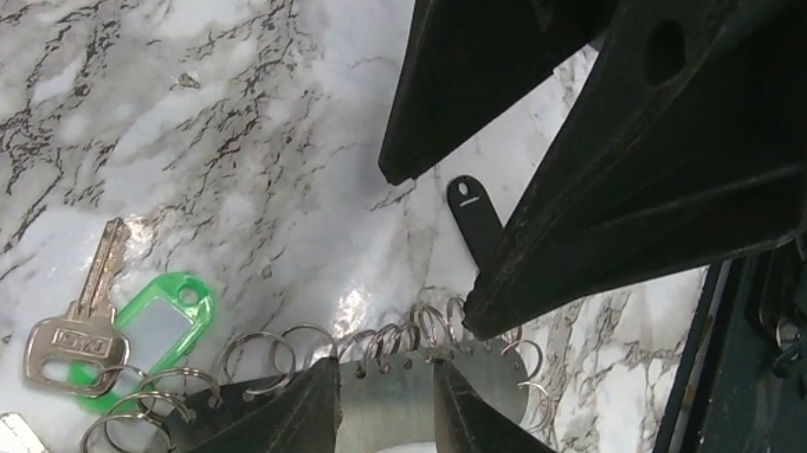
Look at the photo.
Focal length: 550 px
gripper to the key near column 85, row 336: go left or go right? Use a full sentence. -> Relative to the gripper, the key near column 85, row 336 is on the left.
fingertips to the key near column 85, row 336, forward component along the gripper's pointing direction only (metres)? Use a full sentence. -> In the gripper's forward direction, the gap from the tips to the key near column 85, row 336 measures 0.012 metres.
